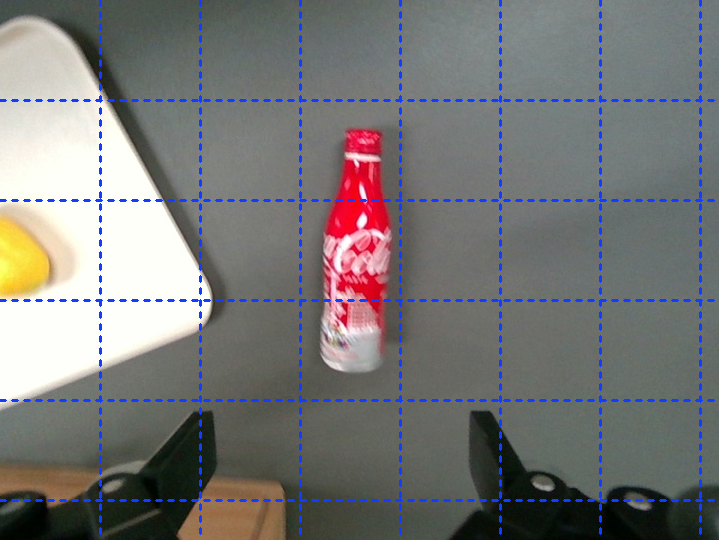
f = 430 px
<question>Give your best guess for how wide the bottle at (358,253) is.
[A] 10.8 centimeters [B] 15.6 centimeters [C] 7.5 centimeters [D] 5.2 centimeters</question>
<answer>D</answer>
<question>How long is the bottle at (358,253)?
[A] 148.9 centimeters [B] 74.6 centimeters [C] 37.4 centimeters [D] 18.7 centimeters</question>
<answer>D</answer>
